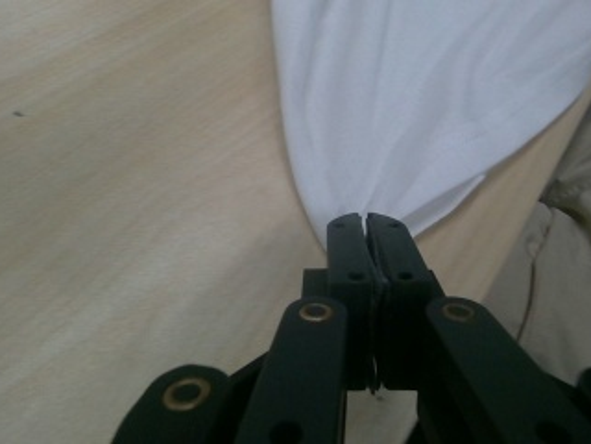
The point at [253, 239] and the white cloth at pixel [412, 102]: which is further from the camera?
The white cloth at pixel [412, 102] is further.
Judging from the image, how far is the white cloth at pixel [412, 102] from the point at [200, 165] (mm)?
Roughly 78 mm.
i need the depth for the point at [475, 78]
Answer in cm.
Roughly 16.0 cm.
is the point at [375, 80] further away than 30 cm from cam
Nope
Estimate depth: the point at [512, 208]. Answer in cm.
Estimated at 13.7 cm.
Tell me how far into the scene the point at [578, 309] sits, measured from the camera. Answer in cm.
Roughly 21.9 cm from the viewpoint.
